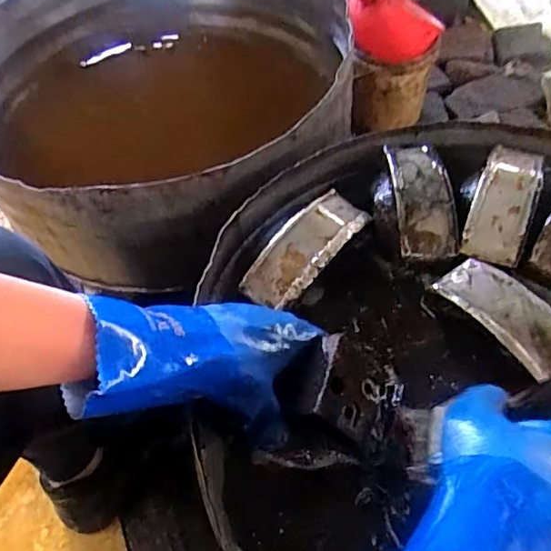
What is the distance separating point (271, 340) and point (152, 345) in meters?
0.109

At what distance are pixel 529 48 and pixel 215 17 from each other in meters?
0.678

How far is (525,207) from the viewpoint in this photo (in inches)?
21.66

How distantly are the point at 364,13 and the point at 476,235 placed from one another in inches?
20.20

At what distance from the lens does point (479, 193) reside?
567 mm

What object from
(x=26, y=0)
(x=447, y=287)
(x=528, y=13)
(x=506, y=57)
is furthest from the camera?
(x=528, y=13)

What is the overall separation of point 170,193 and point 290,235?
15.8 centimetres

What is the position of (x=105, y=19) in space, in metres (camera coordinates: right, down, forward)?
(-0.286, -0.429, 0.928)

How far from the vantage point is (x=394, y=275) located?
0.575m

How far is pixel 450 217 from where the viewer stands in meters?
0.555

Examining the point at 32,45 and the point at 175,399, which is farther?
the point at 32,45

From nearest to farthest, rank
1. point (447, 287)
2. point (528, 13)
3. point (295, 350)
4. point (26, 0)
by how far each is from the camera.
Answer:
point (295, 350) → point (447, 287) → point (26, 0) → point (528, 13)

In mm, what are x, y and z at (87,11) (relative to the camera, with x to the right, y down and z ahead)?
(-309, -435, 913)

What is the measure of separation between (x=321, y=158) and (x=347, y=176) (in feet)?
0.177

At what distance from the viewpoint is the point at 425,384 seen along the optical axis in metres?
0.511

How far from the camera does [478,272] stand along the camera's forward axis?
1.727 feet

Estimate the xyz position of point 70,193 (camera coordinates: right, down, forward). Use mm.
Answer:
(-226, -90, 606)

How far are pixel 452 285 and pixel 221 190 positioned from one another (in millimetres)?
278

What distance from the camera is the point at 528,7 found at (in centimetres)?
131.0

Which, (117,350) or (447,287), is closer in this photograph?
(117,350)

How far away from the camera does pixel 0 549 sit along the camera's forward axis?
74.8cm

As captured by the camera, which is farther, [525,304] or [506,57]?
[506,57]

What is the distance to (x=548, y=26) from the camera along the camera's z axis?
4.186 feet
